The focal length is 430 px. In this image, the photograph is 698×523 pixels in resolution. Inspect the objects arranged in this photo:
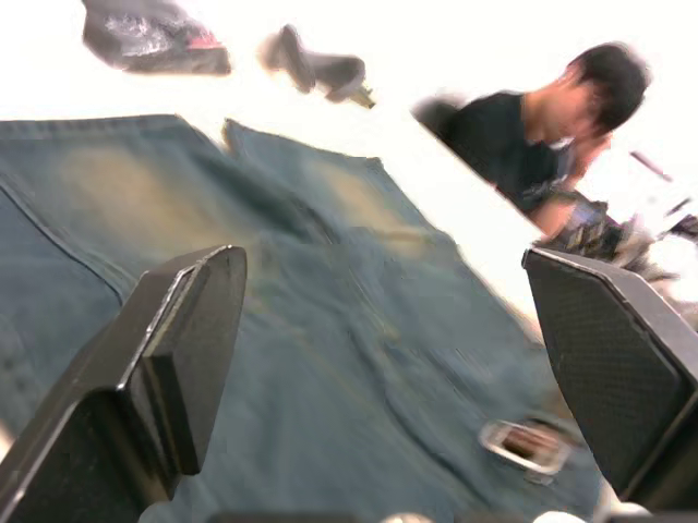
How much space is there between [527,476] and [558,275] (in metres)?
0.288

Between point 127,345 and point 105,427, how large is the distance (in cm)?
1.1

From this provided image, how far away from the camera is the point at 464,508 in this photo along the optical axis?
26.8 cm

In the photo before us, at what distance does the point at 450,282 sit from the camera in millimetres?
481

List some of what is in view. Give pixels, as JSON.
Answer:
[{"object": "black shirt", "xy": [522, 137]}]

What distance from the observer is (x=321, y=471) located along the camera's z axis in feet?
0.772

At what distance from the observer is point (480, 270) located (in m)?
0.553

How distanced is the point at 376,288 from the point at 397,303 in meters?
0.024

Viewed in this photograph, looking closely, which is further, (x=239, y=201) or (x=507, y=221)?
(x=507, y=221)

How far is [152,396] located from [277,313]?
0.816ft

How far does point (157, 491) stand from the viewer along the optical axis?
0.067m

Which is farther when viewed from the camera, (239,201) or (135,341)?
(239,201)

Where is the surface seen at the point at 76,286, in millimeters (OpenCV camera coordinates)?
(-153, 14, 239)

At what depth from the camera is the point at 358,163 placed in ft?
2.012

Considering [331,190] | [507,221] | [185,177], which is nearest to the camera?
[185,177]

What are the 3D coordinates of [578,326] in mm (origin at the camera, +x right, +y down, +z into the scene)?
(44, 12, 80)

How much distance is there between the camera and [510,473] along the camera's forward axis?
0.305m

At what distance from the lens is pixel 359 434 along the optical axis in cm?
26.9
